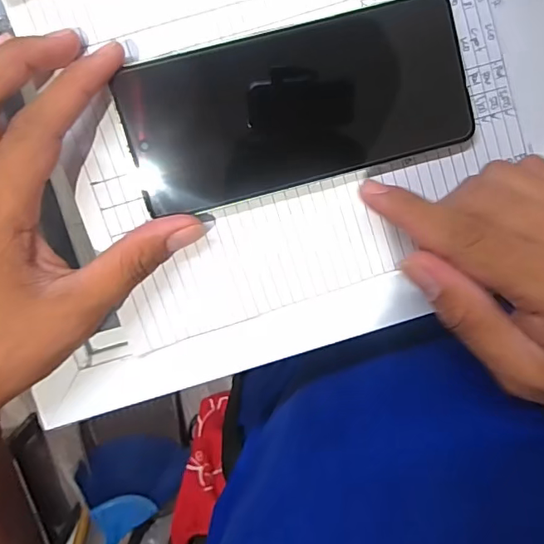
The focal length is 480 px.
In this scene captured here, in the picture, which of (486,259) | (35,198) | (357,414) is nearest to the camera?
(486,259)

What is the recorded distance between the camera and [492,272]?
0.607 feet

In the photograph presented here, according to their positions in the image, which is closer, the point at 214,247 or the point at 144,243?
the point at 144,243

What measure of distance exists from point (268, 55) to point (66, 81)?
27.2cm

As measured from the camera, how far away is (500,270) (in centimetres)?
18.3

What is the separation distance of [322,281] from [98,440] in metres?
1.317

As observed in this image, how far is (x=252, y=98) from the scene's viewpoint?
45.1 centimetres

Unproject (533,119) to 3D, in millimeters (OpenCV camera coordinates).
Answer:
(134, -77, 223)

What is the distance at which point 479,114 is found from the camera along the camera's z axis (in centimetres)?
22.6

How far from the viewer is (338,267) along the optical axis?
0.826 feet

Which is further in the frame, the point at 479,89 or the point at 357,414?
the point at 357,414

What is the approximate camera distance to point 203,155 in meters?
0.468

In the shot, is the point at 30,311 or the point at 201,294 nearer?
the point at 30,311

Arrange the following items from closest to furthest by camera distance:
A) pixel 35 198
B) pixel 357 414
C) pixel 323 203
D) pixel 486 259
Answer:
pixel 486 259, pixel 35 198, pixel 323 203, pixel 357 414

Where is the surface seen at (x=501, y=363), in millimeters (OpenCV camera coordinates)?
(94, 35, 199)

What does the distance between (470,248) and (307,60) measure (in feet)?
1.055

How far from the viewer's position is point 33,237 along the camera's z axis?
0.220 meters

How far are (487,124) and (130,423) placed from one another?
1351 mm

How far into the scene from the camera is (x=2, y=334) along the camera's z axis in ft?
0.716

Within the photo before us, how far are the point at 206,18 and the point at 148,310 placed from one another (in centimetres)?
14.6

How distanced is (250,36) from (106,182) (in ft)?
0.324

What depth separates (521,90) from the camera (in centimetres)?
22.0

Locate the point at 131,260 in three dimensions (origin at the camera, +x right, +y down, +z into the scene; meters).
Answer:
(-0.060, -0.008, 0.225)
